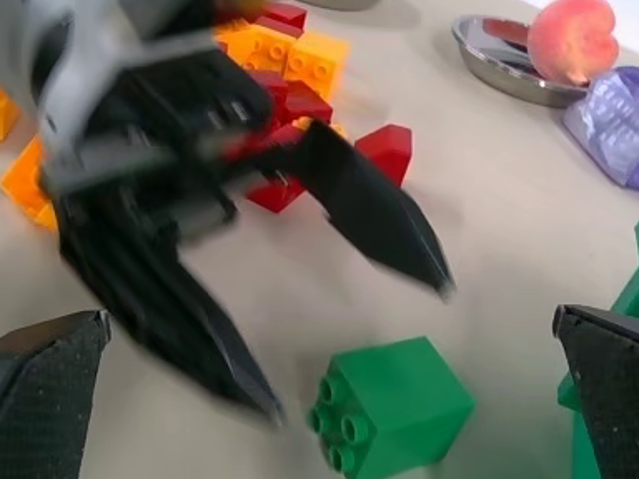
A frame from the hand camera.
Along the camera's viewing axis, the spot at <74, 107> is 7.1 in out.
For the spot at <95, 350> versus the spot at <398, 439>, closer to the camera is the spot at <95, 350>.
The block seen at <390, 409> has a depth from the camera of 8.0 in.
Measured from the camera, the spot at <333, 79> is 15.5 in away.
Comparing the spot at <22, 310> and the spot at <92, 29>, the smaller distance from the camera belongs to the spot at <92, 29>.
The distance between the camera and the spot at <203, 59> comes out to 7.9 in.
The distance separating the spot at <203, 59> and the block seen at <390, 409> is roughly 4.8 in.
